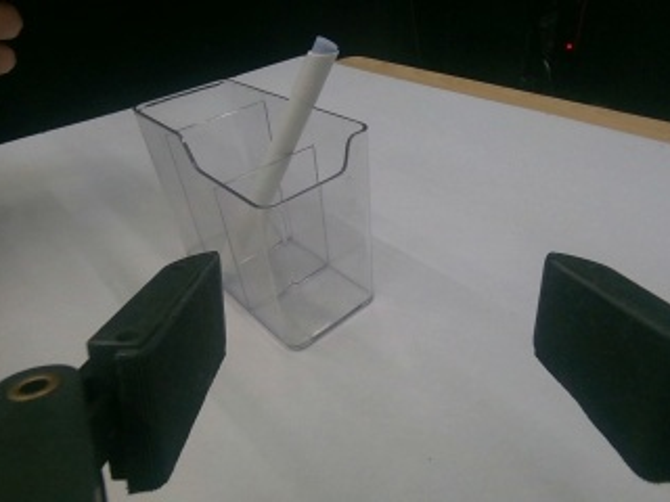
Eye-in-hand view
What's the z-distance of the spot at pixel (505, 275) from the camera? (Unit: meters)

0.267 meters

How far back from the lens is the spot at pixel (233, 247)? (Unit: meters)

0.219 meters

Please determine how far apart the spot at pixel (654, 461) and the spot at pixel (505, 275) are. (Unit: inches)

8.1 inches

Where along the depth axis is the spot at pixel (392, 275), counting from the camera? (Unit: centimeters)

27.4 centimeters

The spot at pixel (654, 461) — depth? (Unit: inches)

2.7 inches

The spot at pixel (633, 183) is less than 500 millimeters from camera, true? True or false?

true

